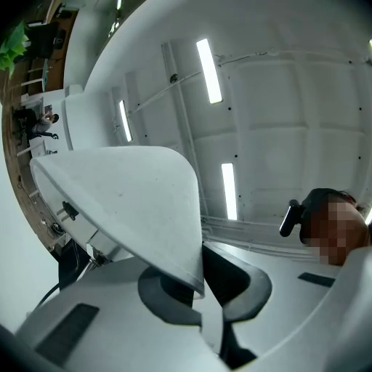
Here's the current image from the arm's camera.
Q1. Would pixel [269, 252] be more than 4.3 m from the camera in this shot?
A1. no

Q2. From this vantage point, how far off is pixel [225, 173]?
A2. roughly 1.78 m

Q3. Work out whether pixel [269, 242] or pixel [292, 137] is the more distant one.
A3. pixel [269, 242]

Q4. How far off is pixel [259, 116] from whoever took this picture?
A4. roughly 1.71 m

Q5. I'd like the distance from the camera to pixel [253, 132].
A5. roughly 1.92 m

